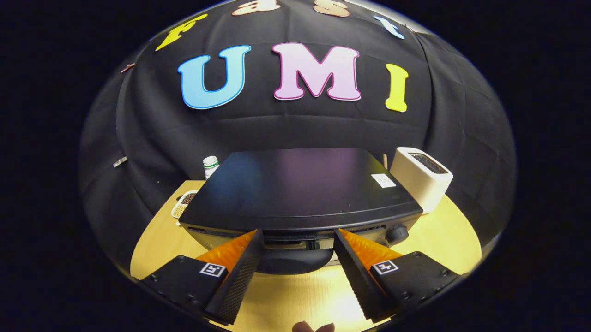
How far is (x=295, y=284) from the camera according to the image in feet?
0.723

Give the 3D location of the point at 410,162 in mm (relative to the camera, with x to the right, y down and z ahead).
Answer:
(332, -34, 367)

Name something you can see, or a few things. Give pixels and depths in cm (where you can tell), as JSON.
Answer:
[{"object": "dish", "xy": [183, 203], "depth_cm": 42.3}, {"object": "tabletop", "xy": [438, 240]}, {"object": "toaster oven", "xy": [300, 189], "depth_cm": 20.8}, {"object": "small bottle", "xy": [211, 165], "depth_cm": 31.5}, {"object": "white toaster", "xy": [422, 177], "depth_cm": 31.2}, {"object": "door handle", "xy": [293, 260]}]

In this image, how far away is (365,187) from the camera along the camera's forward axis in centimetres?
20.5

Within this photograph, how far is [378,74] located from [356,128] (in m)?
0.350

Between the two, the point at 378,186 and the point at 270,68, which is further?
the point at 270,68

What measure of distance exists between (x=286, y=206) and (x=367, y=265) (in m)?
0.123

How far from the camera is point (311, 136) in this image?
2.096 feet

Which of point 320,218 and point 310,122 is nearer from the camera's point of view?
point 320,218

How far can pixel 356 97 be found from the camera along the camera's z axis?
1.820 feet

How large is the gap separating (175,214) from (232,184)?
385 millimetres

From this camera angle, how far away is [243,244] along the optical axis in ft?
0.365

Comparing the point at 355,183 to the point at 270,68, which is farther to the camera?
the point at 270,68

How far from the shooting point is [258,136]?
0.610m

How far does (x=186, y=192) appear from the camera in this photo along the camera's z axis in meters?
0.483

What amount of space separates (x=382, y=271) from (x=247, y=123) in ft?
2.132

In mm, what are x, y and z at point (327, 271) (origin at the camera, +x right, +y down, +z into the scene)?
(58, 239, 246)

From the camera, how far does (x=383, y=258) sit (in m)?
0.078
